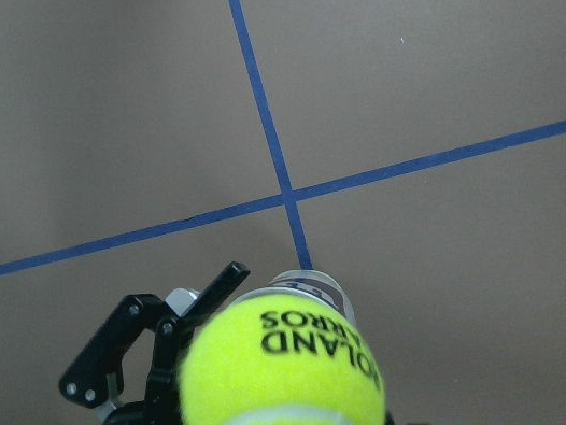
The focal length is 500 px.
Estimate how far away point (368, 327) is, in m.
0.415
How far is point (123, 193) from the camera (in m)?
0.473
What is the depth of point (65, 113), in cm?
49.6
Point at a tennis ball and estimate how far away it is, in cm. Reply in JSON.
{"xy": [278, 359], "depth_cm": 12.8}
